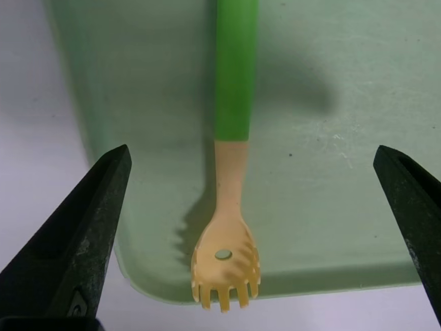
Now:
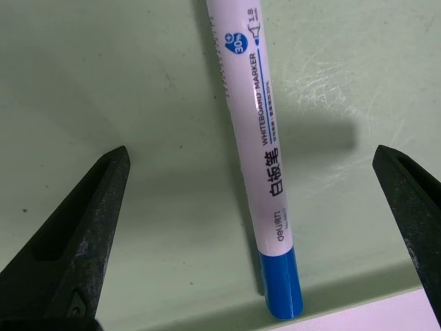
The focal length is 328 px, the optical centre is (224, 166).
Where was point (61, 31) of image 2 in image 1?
[400, 15]
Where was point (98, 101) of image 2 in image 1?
[395, 77]
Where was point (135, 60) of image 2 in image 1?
[440, 50]
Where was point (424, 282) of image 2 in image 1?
on the gripper
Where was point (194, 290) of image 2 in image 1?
[374, 243]
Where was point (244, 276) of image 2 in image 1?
hidden
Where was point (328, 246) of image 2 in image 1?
out of view
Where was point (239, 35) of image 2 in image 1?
out of view
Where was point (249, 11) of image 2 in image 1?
out of view
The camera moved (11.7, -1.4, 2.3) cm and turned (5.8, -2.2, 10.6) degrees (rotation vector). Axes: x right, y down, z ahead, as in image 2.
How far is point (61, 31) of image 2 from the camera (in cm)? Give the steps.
In image 1: (400, 15)
Lens distortion: small
Without the rotation = (400, 15) rotated by (-5.8, 2.2, -10.6) degrees = (381, 21)
Parallax in x = 381 - 61 = 320 px
Pixels from centre = 381 - 224 = 157 px
Depth = (focal length · move right - pixels from centre · move ahead) / parallax = (328 · 11.7 - 157 · 2.3) / 320 = (3837.6 - 361.1) / 320 = 3476.5 / 320 = 10.9 cm
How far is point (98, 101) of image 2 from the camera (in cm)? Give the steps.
In image 1: (395, 77)
Lens distortion: small
Without the rotation = (395, 77) rotated by (-5.8, 2.2, -10.6) degrees = (390, 80)
Parallax in x = 390 - 98 = 292 px
Pixels from centre = 390 - 224 = 166 px
Depth = (focal length · move right - pixels from centre · move ahead) / parallax = (328 · 11.7 - 166 · 2.3) / 292 = (3837.6 - 381.8) / 292 = 3455.8 / 292 = 11.8 cm
